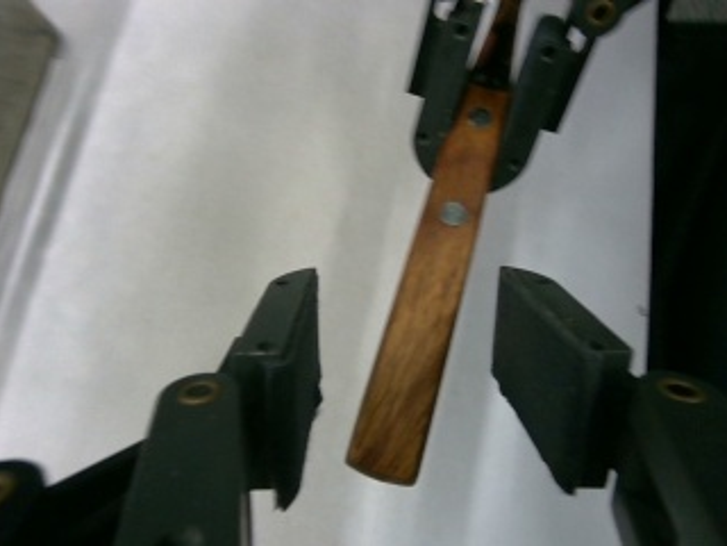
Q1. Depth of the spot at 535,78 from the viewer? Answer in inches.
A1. about 4.4 inches

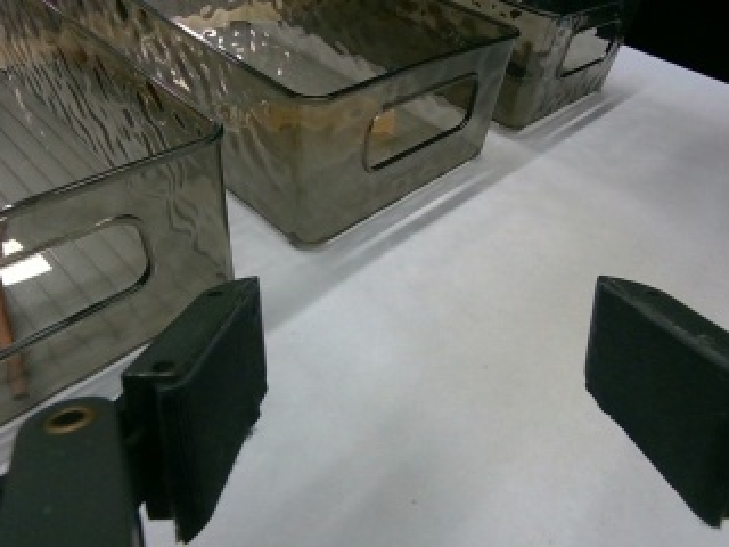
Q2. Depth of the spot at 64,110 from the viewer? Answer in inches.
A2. about 10.9 inches

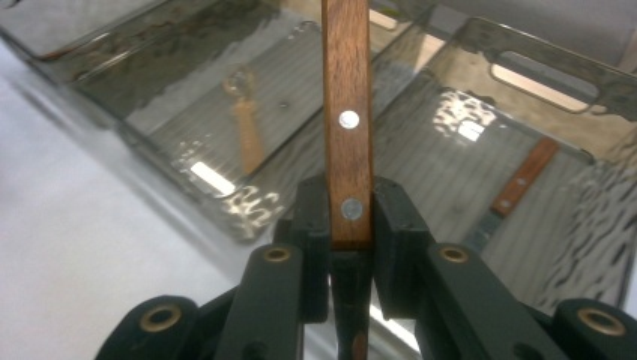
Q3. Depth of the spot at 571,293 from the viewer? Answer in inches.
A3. about 7.4 inches

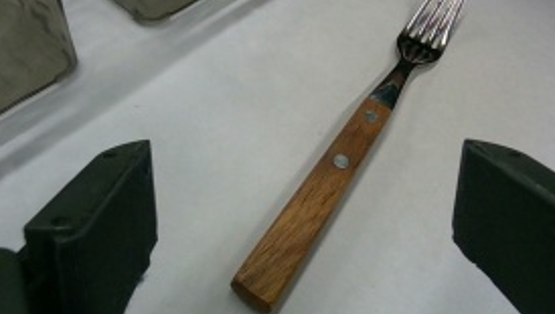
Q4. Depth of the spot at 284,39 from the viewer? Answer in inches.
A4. about 8.6 inches

